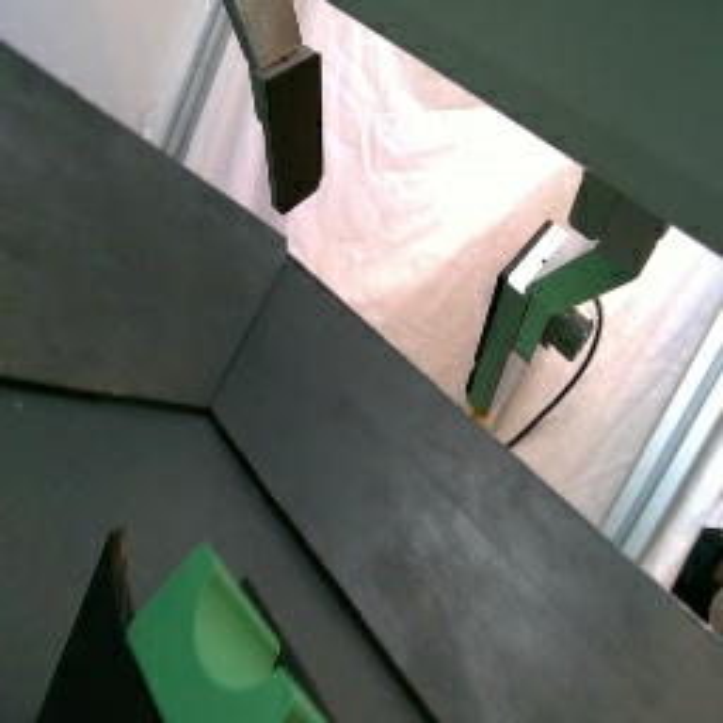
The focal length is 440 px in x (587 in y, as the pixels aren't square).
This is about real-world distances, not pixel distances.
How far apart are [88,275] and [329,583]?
0.293 meters

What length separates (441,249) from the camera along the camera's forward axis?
0.610 m

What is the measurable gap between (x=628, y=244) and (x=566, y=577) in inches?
14.14

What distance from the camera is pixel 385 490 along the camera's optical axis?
16.80 inches

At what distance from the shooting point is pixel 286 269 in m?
0.616

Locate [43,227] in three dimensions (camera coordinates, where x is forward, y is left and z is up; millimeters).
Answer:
(358, 253, 84)

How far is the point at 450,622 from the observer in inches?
14.16

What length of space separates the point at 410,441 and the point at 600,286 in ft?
1.228

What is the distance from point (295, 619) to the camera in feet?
1.082

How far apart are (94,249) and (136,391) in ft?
0.334

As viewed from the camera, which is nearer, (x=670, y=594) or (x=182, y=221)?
(x=670, y=594)

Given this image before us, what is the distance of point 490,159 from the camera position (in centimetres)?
62.1

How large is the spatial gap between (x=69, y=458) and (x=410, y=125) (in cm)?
59.2

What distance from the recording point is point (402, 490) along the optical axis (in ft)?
1.401

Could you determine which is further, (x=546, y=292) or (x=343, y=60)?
(x=343, y=60)

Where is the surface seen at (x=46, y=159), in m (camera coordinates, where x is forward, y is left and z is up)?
(0.368, 0.257, 0.129)

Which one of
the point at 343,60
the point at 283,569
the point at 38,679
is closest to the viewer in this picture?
the point at 38,679

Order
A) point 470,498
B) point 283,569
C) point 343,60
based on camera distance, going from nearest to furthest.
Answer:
1. point 283,569
2. point 470,498
3. point 343,60

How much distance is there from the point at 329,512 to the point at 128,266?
10.18 inches

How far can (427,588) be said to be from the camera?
375 millimetres

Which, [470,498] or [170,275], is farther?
[170,275]

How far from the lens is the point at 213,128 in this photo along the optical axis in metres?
0.916

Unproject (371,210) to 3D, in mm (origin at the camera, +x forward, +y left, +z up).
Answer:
(685, -28, 179)
